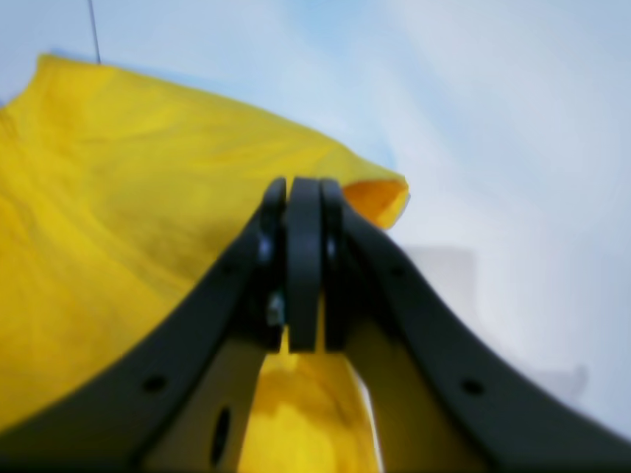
Query: Of the spot at pixel <374, 249> and the spot at pixel <401, 139>, which has the smaller depth? Answer in a sentence.
Result: Pretty sure it's the spot at pixel <374, 249>.
Query: the depth at the spot at pixel <623, 419>? [mm] Answer in a sentence.
Result: It's roughly 202 mm from the lens.
Query: Quick one: the spot at pixel <526, 326> nearer the lens than the spot at pixel <182, 346>? True or false?
Result: false
